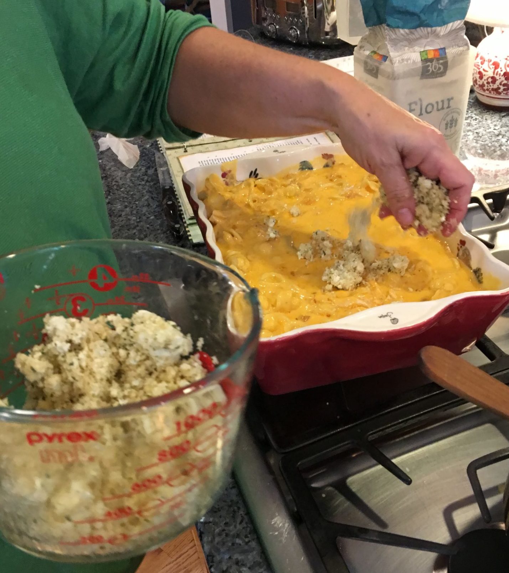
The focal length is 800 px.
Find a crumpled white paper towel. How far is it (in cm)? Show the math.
Position in the image: (121, 149)
Opposite edges: (101, 137), (137, 160)
Size in the image = sqrt((137 - 101)**2 + (160 - 137)**2) = 43 px
True size ~ 7.0 cm
Distance = focal length * true size / size in the image = 800 * 7.0 / 43 = 130.2 cm
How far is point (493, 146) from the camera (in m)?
1.329
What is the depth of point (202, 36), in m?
0.943
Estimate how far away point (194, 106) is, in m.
0.992
